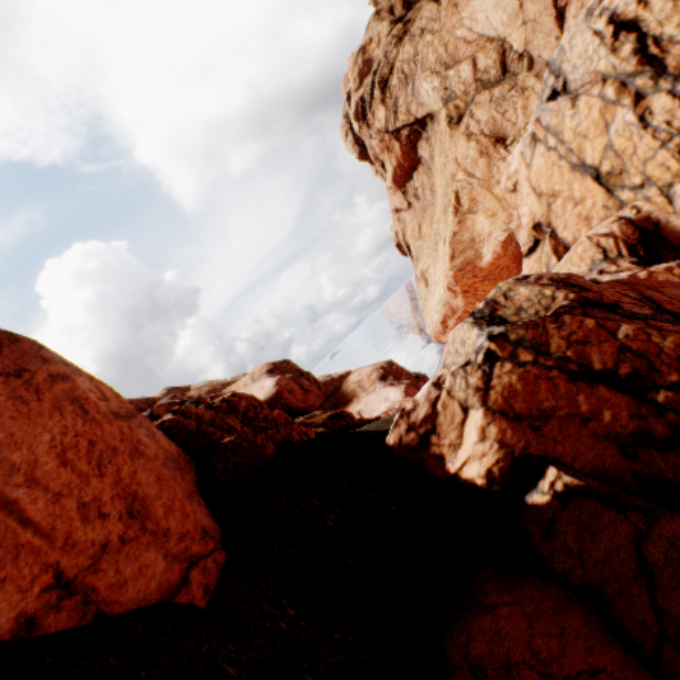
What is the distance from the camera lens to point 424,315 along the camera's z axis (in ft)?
115

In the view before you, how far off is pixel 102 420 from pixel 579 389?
7564mm

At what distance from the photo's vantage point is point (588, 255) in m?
13.0

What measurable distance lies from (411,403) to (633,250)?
8252mm

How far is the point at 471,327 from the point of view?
9.92 m

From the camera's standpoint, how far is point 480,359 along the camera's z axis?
8999 millimetres

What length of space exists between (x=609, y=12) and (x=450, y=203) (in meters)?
14.1

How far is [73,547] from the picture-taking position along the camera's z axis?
658 centimetres

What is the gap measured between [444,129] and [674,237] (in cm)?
1852

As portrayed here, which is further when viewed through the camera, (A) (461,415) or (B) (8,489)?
(A) (461,415)

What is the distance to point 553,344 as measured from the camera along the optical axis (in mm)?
8558

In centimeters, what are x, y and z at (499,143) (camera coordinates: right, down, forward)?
(890, -1098, 2542)

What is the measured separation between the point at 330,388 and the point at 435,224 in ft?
121

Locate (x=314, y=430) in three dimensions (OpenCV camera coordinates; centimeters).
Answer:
(-55, 220, 1230)

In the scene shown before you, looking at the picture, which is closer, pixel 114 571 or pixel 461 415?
pixel 114 571

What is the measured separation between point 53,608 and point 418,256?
31.8 meters

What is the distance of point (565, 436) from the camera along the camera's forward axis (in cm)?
770

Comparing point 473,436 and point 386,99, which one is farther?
point 386,99

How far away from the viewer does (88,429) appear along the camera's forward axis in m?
7.42

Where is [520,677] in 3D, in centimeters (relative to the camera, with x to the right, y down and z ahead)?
(209, 385, 560)

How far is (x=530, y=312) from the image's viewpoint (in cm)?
970

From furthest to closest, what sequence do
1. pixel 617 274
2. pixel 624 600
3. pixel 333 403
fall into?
pixel 333 403 → pixel 617 274 → pixel 624 600

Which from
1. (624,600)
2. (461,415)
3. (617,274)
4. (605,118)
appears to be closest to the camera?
(624,600)
